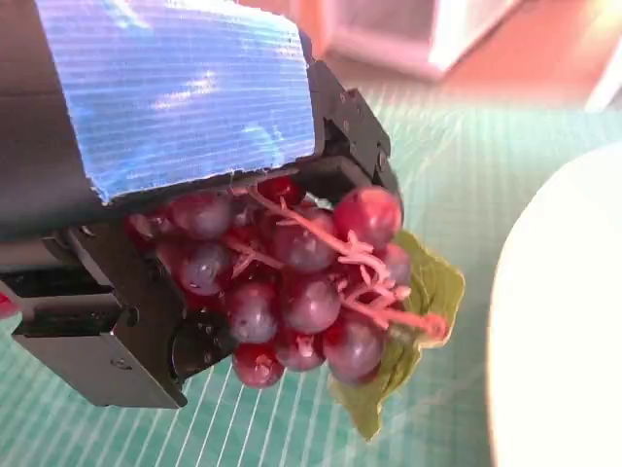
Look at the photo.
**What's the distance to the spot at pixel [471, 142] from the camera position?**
274 mm

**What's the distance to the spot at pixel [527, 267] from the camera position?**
152 mm

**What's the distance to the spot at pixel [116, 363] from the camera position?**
92 mm

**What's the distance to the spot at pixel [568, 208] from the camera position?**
175 mm

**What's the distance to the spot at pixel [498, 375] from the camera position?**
118 mm

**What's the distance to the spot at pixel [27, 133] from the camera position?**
45 mm

